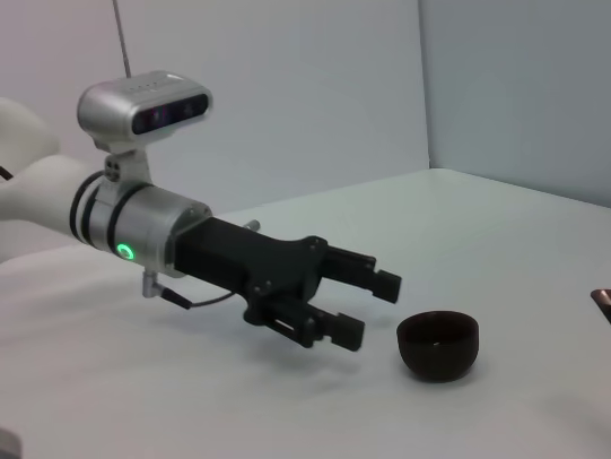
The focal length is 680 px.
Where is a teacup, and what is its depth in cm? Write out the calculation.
Position in the image: (438, 344)
Edge pixels: (399, 347), (478, 347)
Span in pixels = 478 − 399 = 79 px
True span ≈ 4.8 cm
Depth = focal length × true span / span in pixels = 680 × 4.8 / 79 = 41.3 cm
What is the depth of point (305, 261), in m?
0.456
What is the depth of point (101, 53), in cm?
77.1
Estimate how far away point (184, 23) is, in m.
0.804
